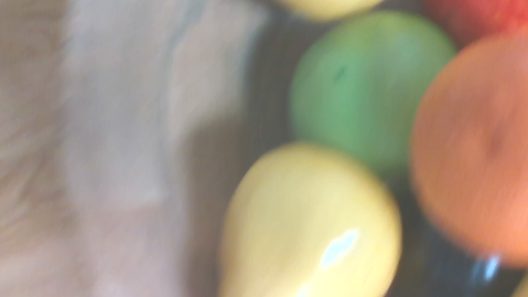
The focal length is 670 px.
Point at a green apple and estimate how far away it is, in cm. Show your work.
Pixel: (369, 89)
Edges: (340, 149), (395, 11)
Apparent span = √((395 - 340)² + (149 - 11)²) = 149 px
Physical span ≈ 6.2 cm
Depth = focal length × physical span / apparent span = 670 × 6.2 / 149 = 27.9 cm
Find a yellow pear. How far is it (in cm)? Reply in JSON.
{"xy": [308, 262], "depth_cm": 22.7}
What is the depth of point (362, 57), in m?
0.259
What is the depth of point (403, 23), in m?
0.267
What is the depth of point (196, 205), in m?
0.280
